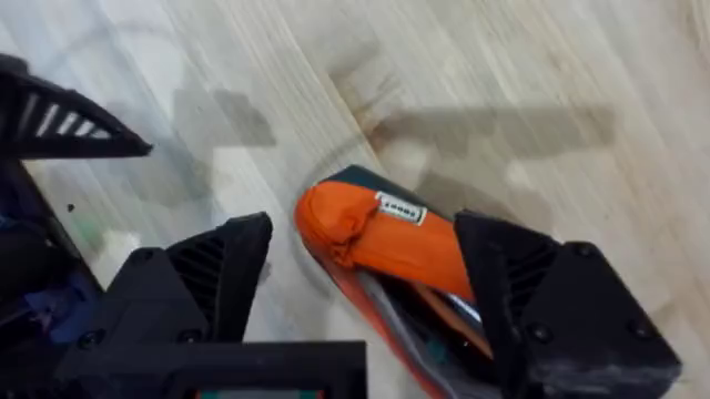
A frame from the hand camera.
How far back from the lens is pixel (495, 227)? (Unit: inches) 6.3 inches.
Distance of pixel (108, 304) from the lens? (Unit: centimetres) 12.3 centimetres.
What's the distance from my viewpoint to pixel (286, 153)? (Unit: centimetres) 33.2 centimetres.
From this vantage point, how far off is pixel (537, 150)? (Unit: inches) 11.8 inches.
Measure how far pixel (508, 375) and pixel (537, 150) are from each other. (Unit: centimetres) 22.1 centimetres.
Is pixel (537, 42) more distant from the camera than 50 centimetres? No.
